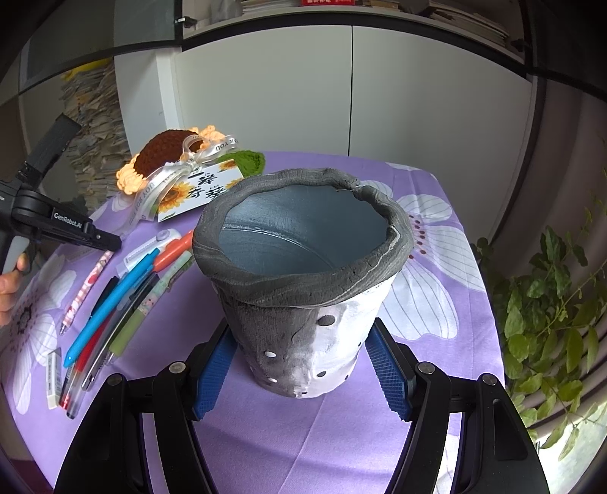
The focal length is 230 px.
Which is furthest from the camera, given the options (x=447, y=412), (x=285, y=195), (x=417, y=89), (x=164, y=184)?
(x=417, y=89)

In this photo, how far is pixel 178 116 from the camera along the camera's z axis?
56.8cm

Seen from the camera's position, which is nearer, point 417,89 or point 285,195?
point 285,195

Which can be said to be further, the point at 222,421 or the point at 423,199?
the point at 423,199

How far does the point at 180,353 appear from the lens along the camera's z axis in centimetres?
13.5

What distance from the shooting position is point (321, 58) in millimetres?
408

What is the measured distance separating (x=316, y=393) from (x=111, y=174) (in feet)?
4.31

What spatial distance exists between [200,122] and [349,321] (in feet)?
2.48

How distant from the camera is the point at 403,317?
0.15 m

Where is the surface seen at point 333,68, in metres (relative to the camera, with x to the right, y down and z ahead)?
(0.078, -0.458, 0.422)

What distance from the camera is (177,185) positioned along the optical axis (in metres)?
0.25

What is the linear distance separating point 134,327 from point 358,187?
0.592 ft

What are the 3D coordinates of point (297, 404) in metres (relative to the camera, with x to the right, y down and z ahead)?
(-0.002, 0.081, 0.114)

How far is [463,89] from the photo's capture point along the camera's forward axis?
13.99 inches

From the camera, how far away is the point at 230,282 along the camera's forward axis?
0.203 feet

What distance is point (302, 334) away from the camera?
6.9cm

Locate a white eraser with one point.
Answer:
(53, 375)

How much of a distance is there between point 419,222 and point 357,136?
406mm
